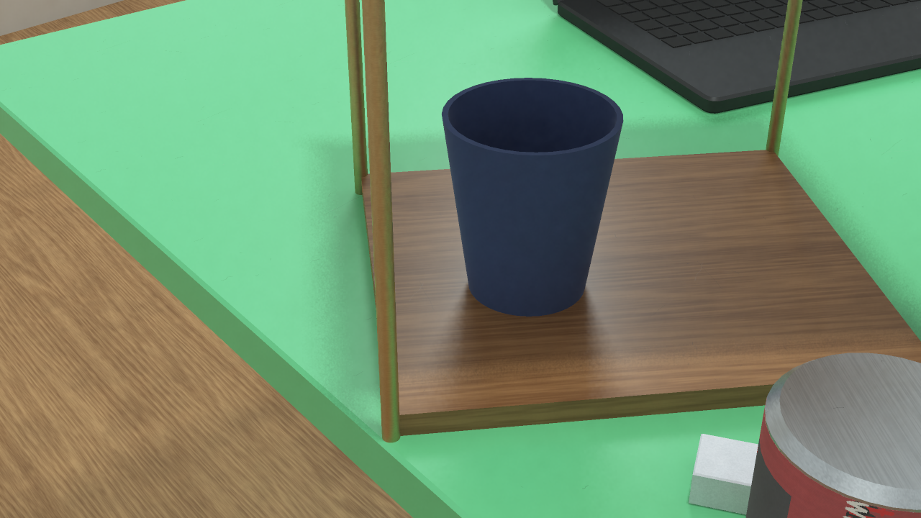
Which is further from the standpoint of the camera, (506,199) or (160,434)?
(160,434)

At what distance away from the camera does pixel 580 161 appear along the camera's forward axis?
21.06 inches

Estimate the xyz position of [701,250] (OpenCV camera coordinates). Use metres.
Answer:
(0.129, -0.004, 0.640)

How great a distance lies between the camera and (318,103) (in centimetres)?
82.8

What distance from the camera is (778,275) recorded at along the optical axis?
2.033ft

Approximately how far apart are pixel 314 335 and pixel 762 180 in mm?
288

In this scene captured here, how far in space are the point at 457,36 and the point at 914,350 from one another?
0.481 meters

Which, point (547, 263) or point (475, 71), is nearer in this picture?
point (547, 263)

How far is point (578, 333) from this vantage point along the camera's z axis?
0.576 meters

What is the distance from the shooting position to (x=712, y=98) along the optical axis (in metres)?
0.808

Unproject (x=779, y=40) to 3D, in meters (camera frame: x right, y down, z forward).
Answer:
(0.239, -0.163, 0.895)

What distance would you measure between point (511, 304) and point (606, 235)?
3.73 inches

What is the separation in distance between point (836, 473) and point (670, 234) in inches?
12.40

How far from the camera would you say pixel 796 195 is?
0.692m

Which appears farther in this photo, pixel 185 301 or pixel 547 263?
pixel 185 301

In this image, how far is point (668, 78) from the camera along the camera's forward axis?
84.6 cm

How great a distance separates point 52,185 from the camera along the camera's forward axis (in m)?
2.336
